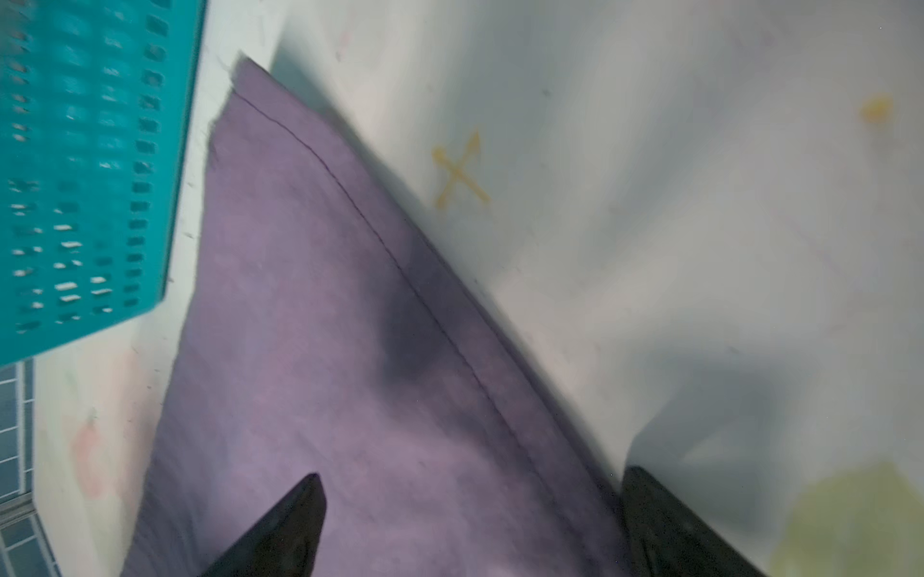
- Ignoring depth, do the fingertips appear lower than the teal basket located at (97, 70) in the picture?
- Yes.
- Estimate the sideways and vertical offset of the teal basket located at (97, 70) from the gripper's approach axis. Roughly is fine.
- 16 cm to the left; 11 cm up.
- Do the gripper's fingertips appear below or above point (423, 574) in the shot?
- Above.
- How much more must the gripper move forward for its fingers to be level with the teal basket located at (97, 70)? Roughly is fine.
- Approximately 11 cm.
